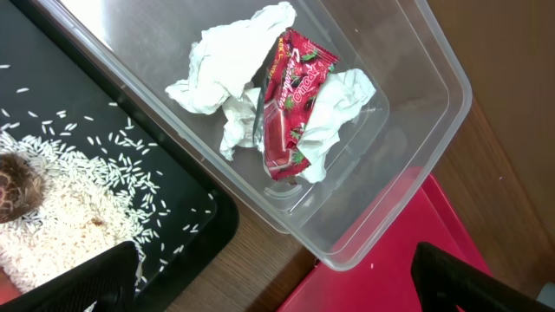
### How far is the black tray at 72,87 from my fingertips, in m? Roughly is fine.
0.21 m

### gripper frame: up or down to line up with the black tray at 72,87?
up

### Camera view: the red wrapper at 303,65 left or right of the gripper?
right

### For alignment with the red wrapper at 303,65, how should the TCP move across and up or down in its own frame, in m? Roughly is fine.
0.02 m right / 0.04 m up

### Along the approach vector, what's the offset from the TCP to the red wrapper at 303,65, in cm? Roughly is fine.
18 cm

